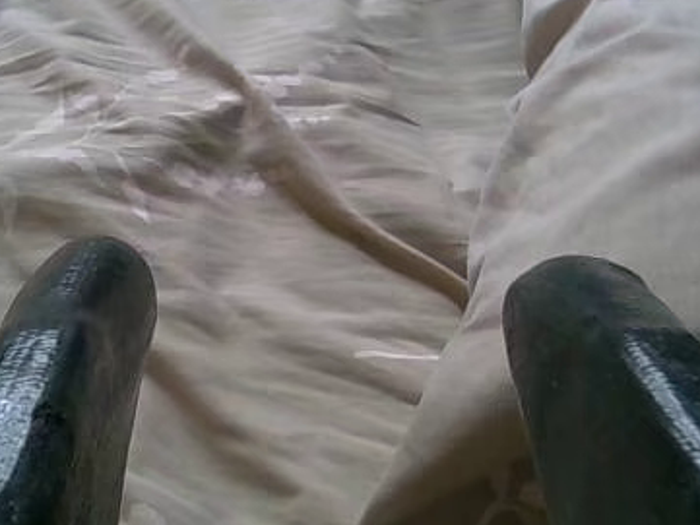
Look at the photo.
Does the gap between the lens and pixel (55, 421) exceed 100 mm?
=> No.
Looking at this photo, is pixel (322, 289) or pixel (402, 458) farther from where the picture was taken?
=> Pixel (322, 289).
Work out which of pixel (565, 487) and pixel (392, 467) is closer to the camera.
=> Pixel (565, 487).
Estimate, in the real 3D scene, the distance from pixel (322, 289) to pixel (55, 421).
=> 287 mm.
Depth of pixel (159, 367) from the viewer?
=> 306 mm.
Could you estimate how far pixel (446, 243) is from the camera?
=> 370 mm.
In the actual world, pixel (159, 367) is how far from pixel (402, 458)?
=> 108 mm.
